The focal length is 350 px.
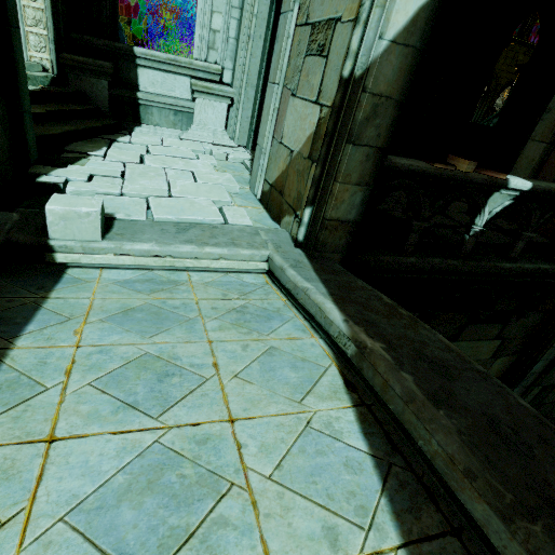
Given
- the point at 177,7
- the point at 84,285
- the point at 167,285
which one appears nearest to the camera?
the point at 84,285

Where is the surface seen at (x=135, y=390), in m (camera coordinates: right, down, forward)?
(-0.86, 0.68, 2.02)

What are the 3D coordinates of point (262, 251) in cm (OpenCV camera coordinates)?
(-18, -31, 409)

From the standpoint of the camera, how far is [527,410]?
205 cm

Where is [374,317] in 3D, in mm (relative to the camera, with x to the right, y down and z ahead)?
(758, 324, 2781)

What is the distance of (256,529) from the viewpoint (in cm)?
145

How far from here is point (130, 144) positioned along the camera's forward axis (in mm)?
6803

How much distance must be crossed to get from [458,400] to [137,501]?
1.74 m

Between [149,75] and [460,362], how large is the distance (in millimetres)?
8365

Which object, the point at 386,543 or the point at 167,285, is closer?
the point at 386,543

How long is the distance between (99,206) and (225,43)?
6.41m

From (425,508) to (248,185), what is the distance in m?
5.59

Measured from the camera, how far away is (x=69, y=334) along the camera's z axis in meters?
2.40

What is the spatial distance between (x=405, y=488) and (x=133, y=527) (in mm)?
1316

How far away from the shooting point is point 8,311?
8.35 feet

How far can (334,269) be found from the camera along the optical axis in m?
3.88

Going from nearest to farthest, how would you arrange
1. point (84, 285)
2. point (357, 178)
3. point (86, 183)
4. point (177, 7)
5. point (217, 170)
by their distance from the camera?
point (84, 285)
point (357, 178)
point (86, 183)
point (217, 170)
point (177, 7)

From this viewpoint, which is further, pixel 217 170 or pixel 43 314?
pixel 217 170

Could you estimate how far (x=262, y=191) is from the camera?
5.79m

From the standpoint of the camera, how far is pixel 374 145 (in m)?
3.72

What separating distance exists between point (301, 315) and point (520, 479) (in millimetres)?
2024

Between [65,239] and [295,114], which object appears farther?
[295,114]

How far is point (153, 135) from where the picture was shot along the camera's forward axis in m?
7.77
